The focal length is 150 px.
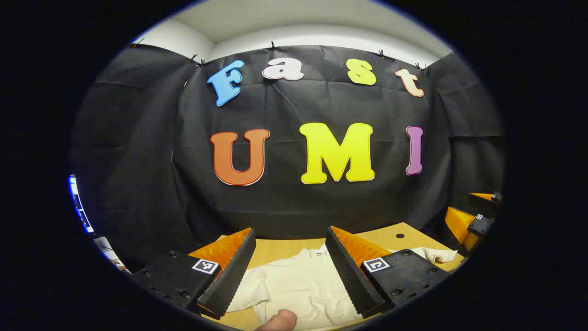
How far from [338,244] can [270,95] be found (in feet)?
2.471

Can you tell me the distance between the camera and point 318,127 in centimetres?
62.7

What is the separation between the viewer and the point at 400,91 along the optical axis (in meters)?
0.591

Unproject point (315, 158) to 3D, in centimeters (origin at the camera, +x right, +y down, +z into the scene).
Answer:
(9.6, -5.2, 63.0)

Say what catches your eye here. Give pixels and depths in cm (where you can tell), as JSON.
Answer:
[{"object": "light wooden table", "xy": [394, 230], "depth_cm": 60.2}, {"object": "cream garment", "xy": [298, 285]}]

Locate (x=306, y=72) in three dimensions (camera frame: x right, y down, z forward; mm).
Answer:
(71, -602, 639)

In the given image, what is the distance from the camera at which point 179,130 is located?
1.980ft

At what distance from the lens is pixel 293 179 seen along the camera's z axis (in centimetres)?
65.0

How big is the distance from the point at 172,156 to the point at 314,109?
0.811 m

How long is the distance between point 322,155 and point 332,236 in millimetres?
533

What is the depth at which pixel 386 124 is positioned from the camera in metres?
0.619

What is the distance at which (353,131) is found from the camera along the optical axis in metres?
0.619

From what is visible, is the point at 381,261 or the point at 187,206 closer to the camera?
the point at 381,261

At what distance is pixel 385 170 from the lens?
2.025 ft

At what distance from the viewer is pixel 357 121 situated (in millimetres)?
625

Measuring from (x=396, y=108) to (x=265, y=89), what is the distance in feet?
2.386

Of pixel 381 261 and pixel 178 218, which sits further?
pixel 178 218
